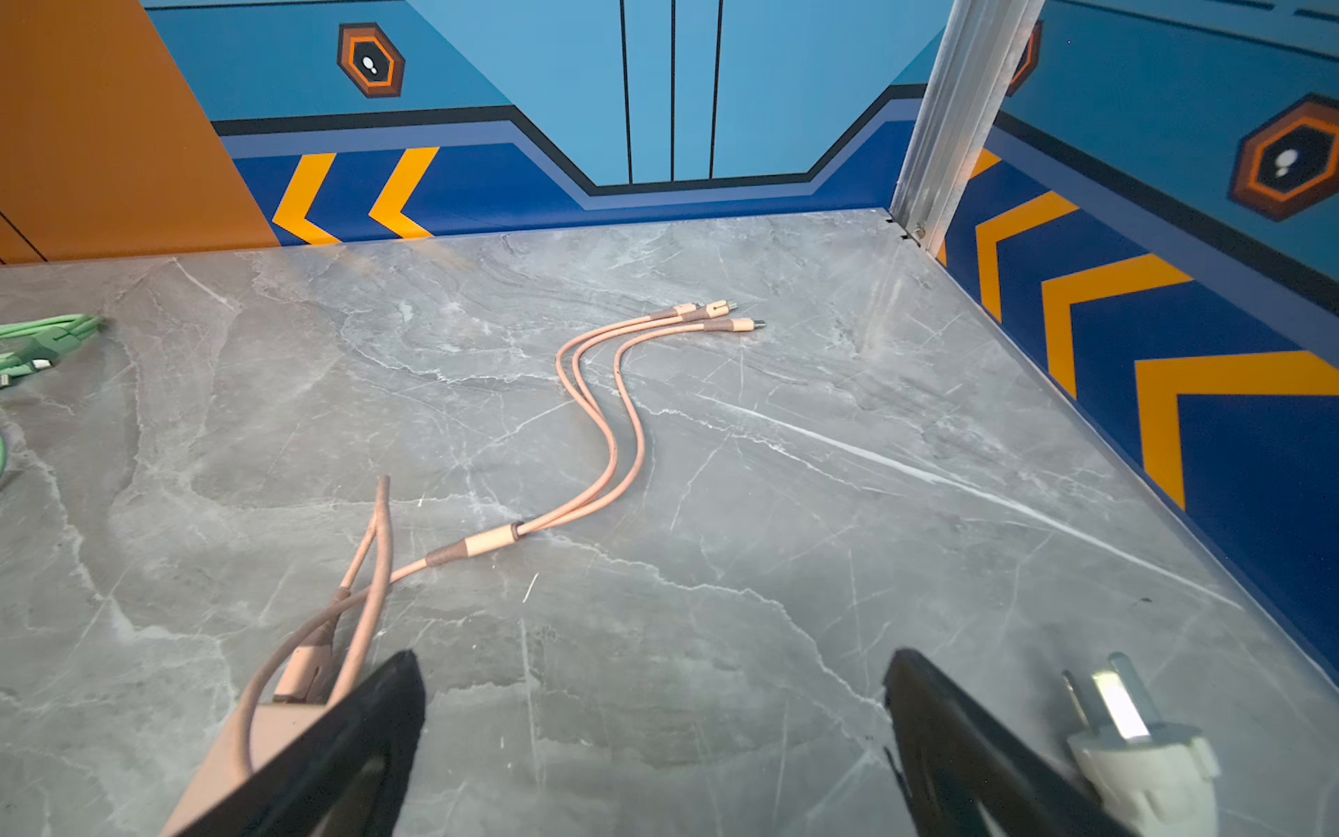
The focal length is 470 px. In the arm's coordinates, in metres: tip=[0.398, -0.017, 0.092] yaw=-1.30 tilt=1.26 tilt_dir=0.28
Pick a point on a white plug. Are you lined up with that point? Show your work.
White plug: pixel (1146, 759)
Spot straight below the gripper: (662, 769)
Error right in the image ≈ 0.134 m
Error up in the image ≈ -0.002 m
Image right, in the arm's axes = (cos(yaw), sin(yaw)) = (cos(-1.30), sin(-1.30)) = (0.267, -0.964)
Image up, in the arm's axes = (-sin(yaw), cos(yaw)) = (0.964, 0.267)
Move = error right · image right + error up · image up = 0.134 · (0.267, -0.964) + (-0.002) · (0.964, 0.267) = (0.034, -0.130) m
Target = tip + move = (0.398, -0.017) + (0.034, -0.130) = (0.432, -0.147) m
Length of the move = √(0.034² + (-0.130)²) = 0.134 m
Lined up (within 0.02 m)? 0.134 ≥ 0.02, so no
